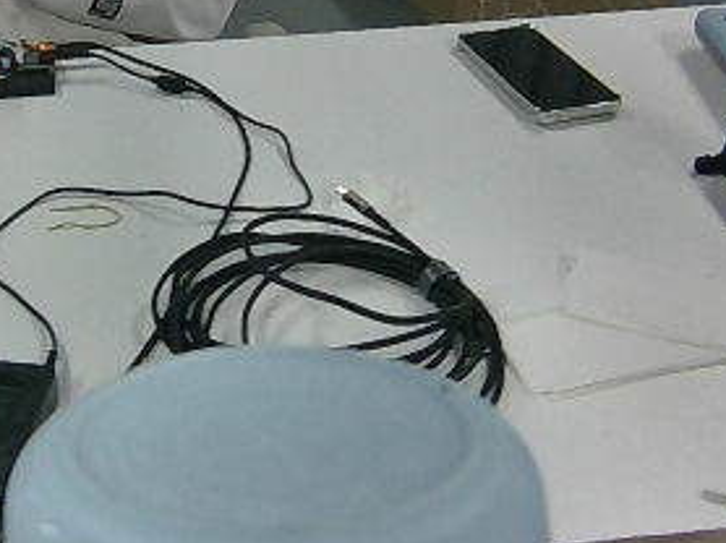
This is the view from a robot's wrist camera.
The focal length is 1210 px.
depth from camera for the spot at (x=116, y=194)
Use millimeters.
926 mm

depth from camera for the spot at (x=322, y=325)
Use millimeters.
809 mm

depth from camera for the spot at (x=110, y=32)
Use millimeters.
1287 mm

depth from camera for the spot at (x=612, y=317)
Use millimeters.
836 mm

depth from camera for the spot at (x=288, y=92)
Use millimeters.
1066 mm

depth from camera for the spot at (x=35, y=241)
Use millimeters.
871 mm

